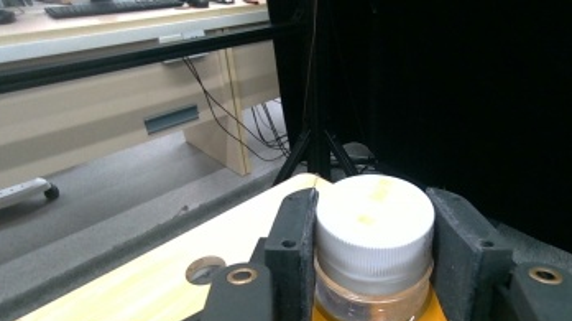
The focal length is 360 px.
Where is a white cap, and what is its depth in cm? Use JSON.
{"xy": [375, 214], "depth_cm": 8.8}
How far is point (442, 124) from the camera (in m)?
1.303
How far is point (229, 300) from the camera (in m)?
0.061
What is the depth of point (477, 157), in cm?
125.9
